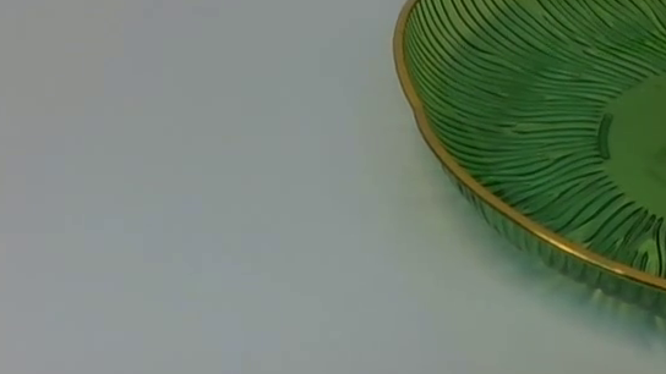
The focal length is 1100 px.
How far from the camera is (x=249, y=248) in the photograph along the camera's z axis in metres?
0.35

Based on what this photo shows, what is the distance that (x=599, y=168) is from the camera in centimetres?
37.5

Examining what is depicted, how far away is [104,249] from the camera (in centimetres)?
35.1

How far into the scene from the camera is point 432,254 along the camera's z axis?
34.6 cm

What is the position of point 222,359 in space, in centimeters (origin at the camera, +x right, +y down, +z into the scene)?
(-3.2, 4.9, 31.3)

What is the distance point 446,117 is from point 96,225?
12.0 centimetres

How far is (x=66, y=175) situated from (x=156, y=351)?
0.09 meters

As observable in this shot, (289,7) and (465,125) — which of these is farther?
(289,7)

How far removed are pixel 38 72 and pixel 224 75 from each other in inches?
2.85

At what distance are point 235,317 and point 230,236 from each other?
1.48 inches

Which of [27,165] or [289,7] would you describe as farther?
[289,7]

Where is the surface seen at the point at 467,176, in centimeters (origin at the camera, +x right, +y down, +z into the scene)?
(3.7, -0.3, 30.4)

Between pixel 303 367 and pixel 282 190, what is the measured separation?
8.2cm

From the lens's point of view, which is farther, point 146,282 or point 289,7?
point 289,7

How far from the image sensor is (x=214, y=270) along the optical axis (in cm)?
34.3

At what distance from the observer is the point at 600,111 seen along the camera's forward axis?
15.71 inches

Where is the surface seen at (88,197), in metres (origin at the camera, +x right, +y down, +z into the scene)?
(-0.082, 0.004, 0.373)

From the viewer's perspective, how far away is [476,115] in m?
0.38

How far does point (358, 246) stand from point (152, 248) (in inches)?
2.57

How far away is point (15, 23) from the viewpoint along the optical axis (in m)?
0.47

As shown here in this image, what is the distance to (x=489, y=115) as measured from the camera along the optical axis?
15.12 inches
